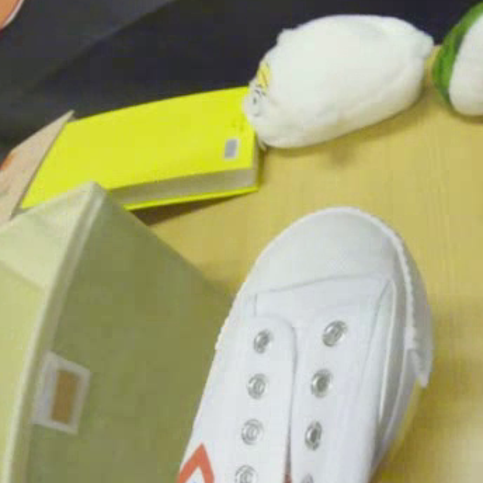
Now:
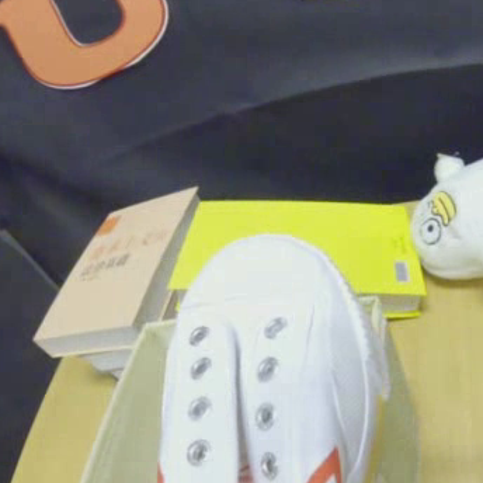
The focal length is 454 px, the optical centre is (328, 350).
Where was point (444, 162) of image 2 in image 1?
[284, 35]
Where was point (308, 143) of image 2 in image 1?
[180, 47]
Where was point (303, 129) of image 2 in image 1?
[172, 35]
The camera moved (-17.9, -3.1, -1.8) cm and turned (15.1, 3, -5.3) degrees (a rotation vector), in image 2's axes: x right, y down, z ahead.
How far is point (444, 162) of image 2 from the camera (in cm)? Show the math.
Same point in image 1: (284, 35)
Lens distortion: too large to triangulate
Depth ≈ 48.4 cm
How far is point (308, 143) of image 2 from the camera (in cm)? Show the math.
Same point in image 1: (180, 47)
Lens distortion: too large to triangulate
Depth ≈ 63.1 cm
